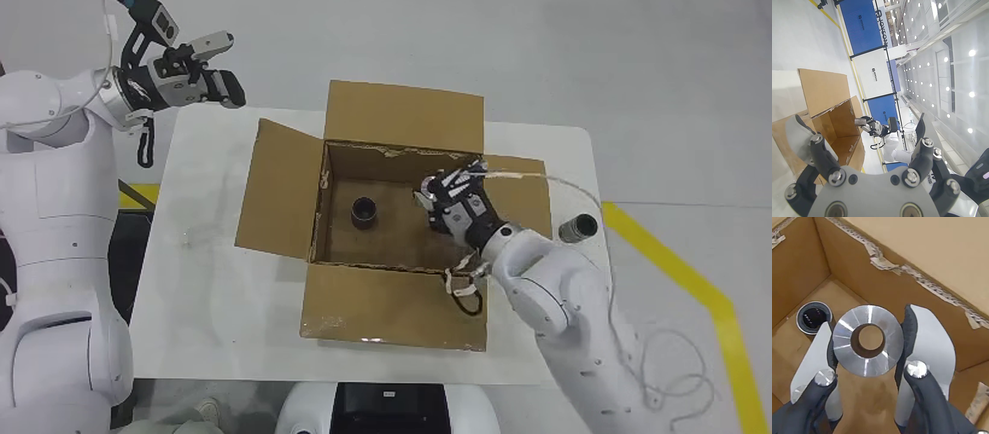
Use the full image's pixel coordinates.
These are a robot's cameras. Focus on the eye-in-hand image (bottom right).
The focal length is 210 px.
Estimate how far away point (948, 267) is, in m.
0.215
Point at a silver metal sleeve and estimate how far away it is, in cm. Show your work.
Pixel: (848, 358)
Edges: (868, 305), (868, 377)
Span in pixels = 377 - 305 = 72 px
Physical span ≈ 3.7 cm
Depth = focal length · physical span / span in pixels = 210 · 3.7 / 72 = 10.8 cm
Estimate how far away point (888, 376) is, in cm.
32.9
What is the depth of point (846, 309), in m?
0.372
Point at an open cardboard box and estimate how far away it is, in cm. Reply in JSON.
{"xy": [865, 278], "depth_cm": 30.9}
